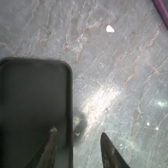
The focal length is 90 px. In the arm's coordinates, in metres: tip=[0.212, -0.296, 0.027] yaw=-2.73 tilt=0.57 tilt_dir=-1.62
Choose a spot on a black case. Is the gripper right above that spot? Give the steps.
Black case: at (33, 94)
Going straight down, the gripper lands at: (73, 128)
Offset right in the picture ≈ -0.046 m
Offset up in the picture ≈ 0.040 m
Picture right, in the arm's axes = (cos(yaw), sin(yaw)) = (cos(-2.73), sin(-2.73)) = (-0.916, -0.400)
Picture up, in the arm's axes = (-sin(yaw), cos(yaw)) = (0.400, -0.916)
Move = offset right × picture right + offset up × picture up = -0.046 × (-0.916, -0.400) + 0.040 × (0.400, -0.916) = (0.058, -0.018) m
New position = tip + move = (0.212, -0.296) + (0.058, -0.018) = (0.270, -0.314) m
Distance to move = √(0.058² + (-0.018)²) = 0.061 m
Lined up (within 0.02 m)? 0.061 ≥ 0.02, so no
